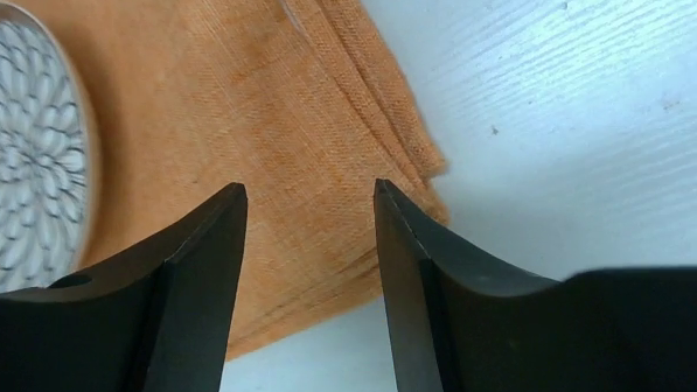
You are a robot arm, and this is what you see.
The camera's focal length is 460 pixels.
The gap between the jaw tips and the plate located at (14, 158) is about 278 millimetres.
